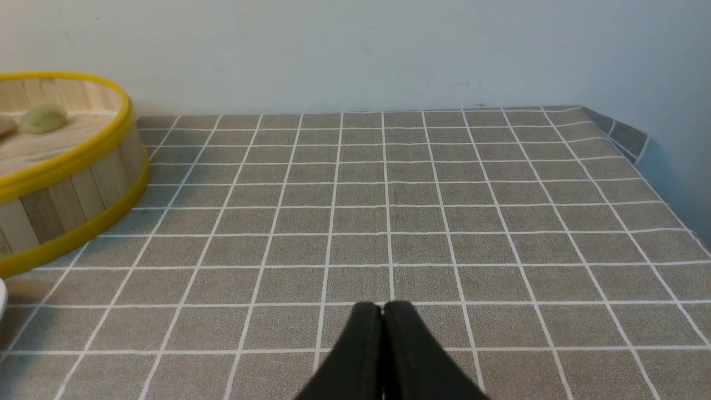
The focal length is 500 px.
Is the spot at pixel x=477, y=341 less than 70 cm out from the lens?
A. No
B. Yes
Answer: B
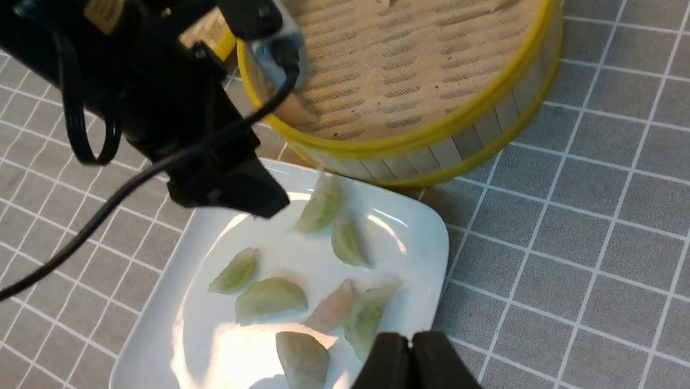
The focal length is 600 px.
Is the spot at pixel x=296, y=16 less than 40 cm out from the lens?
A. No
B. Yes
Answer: A
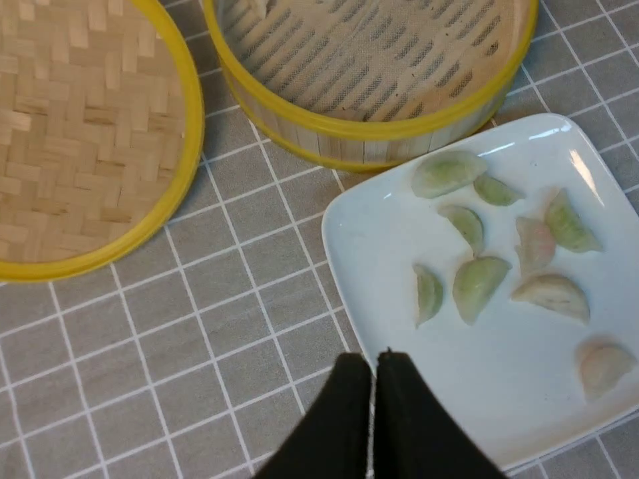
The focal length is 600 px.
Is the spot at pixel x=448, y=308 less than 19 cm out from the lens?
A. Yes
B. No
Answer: B
